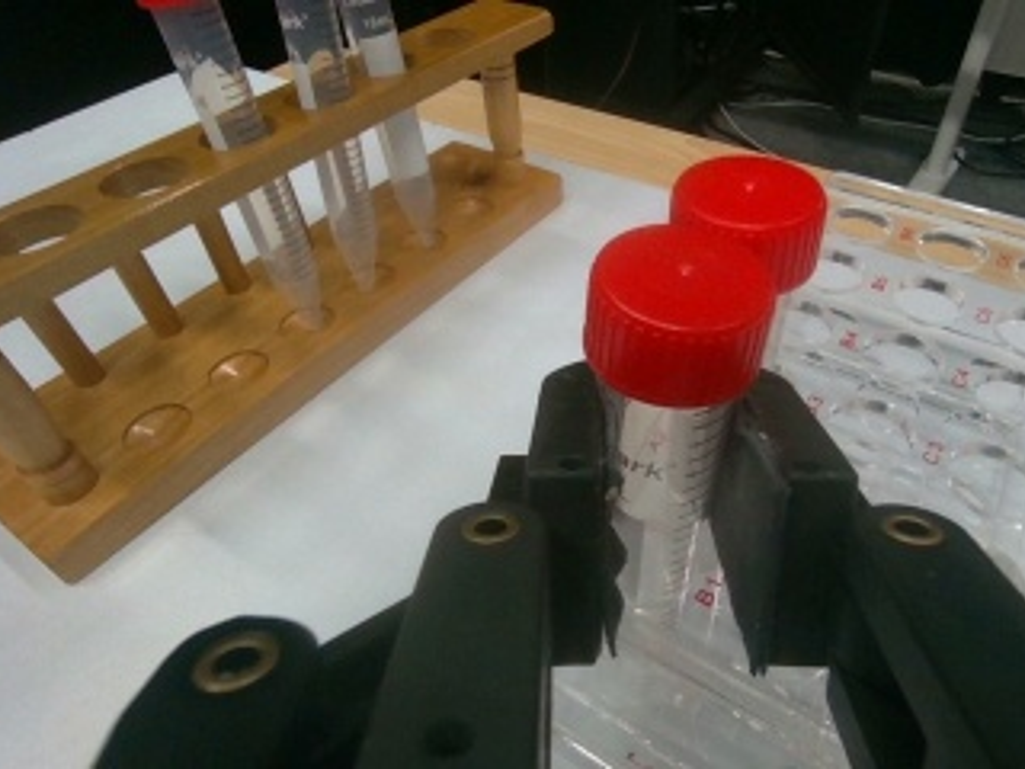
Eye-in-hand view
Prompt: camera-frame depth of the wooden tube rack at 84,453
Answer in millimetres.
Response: roughly 209 millimetres

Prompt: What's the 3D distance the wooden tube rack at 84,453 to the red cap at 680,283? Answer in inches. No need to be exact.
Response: roughly 9 inches

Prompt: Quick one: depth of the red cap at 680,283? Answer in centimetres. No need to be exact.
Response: roughly 6 centimetres

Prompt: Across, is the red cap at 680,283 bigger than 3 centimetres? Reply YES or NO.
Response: NO

